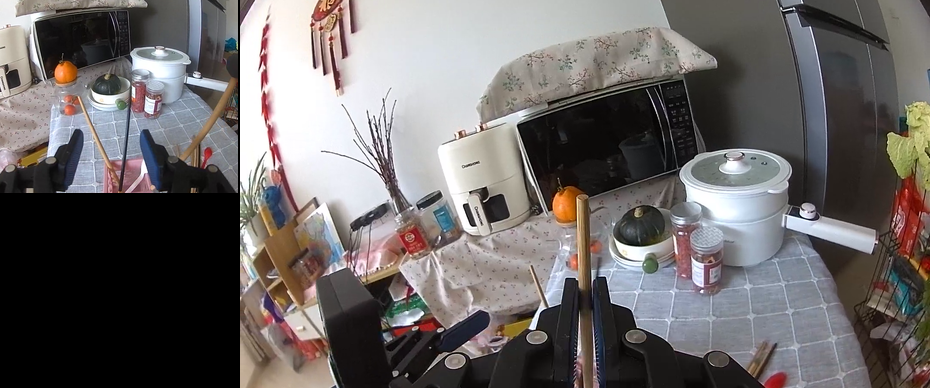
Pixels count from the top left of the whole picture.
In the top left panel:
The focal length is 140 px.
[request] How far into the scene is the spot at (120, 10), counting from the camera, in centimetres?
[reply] 59.0 centimetres
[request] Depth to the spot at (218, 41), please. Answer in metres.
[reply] 0.824 metres
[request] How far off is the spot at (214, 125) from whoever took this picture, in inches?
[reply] 16.3 inches
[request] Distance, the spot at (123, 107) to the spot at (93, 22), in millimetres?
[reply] 382 millimetres
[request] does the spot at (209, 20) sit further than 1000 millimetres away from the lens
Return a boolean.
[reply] false
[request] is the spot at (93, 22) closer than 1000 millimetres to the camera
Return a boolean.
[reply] true
